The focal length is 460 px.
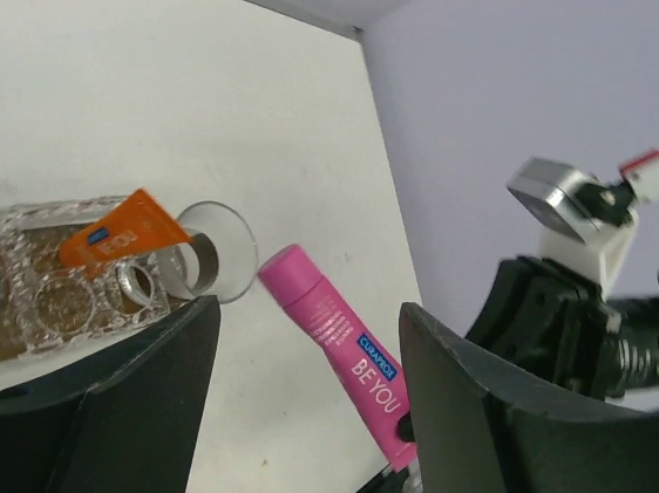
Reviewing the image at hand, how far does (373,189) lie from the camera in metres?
0.794

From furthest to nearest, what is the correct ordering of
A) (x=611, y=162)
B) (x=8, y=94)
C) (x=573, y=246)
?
(x=611, y=162)
(x=8, y=94)
(x=573, y=246)

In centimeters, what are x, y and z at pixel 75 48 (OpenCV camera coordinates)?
(-24.9, -19.4, 44.8)

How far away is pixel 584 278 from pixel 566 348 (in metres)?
0.038

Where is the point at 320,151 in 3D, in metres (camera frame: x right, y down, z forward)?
(-0.013, -0.144, 0.705)

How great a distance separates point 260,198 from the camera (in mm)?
595

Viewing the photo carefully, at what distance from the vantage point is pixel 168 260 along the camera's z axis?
33.8cm

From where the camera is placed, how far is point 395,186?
88.0 cm

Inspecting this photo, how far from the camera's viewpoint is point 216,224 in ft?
1.282

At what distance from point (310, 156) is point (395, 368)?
18.79 inches

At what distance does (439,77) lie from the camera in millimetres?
810

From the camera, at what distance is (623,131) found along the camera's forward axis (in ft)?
2.135

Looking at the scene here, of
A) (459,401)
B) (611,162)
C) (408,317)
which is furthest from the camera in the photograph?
(611,162)

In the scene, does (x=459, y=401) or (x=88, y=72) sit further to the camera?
(x=88, y=72)

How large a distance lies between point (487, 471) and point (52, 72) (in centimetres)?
49.9

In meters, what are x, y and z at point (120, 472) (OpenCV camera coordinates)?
(-0.037, 0.040, 0.079)

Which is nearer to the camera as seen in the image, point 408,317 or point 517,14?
point 408,317

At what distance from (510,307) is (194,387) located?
20.2cm

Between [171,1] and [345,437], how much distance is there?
597 mm

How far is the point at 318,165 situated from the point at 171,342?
608 mm

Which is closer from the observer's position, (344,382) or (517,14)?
(344,382)

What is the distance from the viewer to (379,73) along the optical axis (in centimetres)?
88.3

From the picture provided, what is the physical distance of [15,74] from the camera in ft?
1.323
